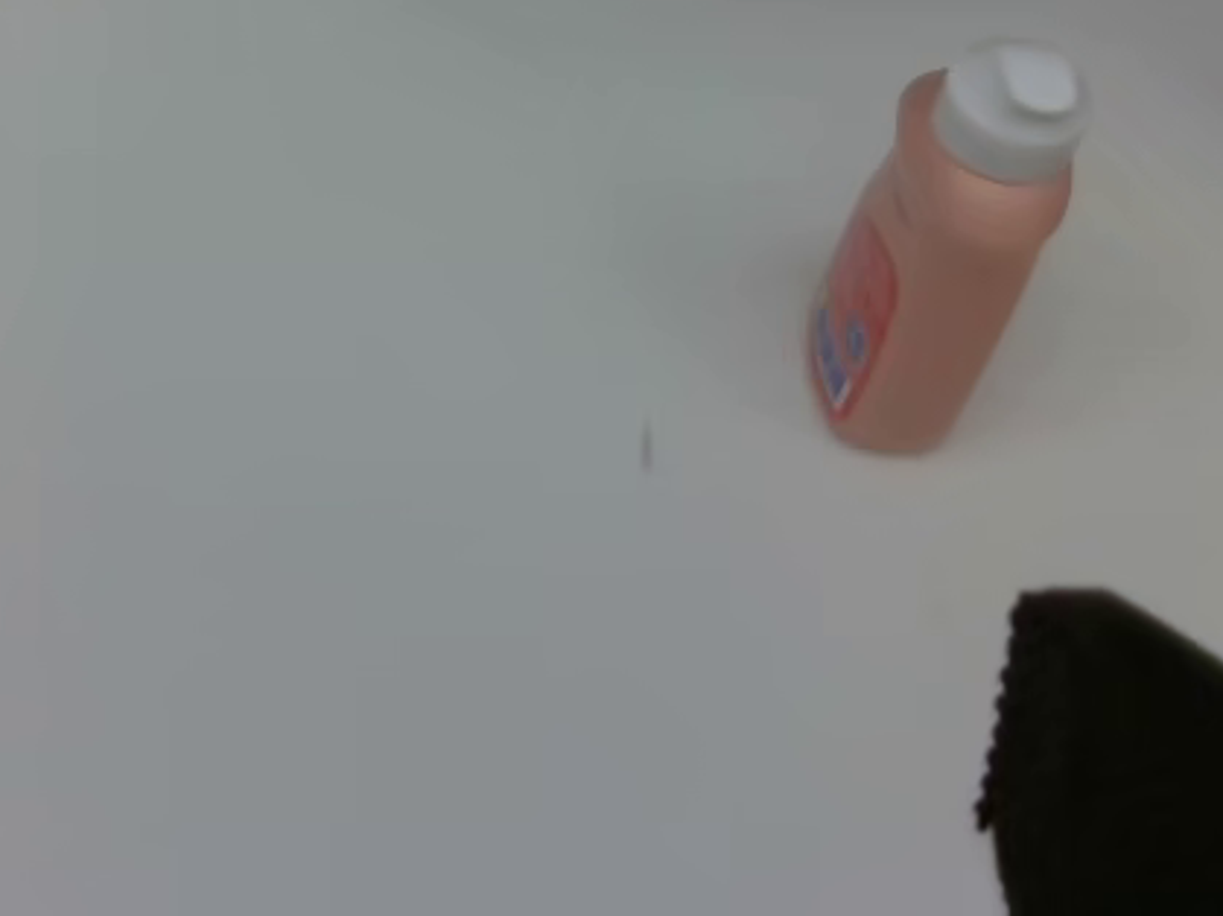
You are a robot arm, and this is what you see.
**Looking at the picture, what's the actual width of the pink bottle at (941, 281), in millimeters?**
39 mm

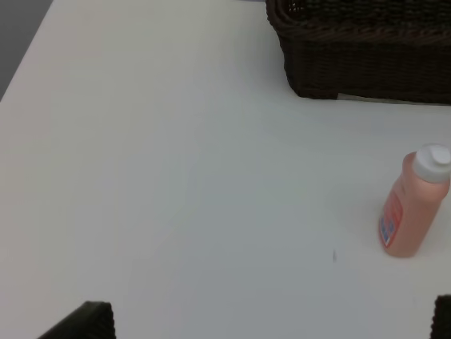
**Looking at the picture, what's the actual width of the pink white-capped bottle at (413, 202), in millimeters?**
39 mm

